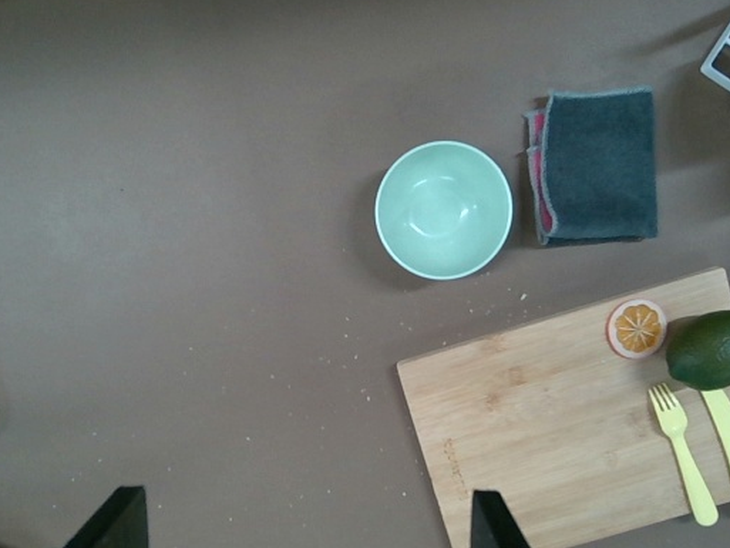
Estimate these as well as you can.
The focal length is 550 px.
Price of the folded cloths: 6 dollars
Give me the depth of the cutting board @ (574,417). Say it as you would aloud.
fifty-four centimetres

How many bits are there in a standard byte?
Eight bits

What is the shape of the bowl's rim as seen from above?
Round

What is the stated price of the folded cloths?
6 dollars

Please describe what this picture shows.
The picture shows a brown surface scattered with crumbs, holding a mint-green bowl, folded cloths, and a wooden board with a citrus slice, a green fruit and yellow utensils, with dark gripper fingers at the lower edge.

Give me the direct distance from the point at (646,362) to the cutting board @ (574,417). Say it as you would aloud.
nine centimetres

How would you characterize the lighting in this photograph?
Dim and slightly uneven

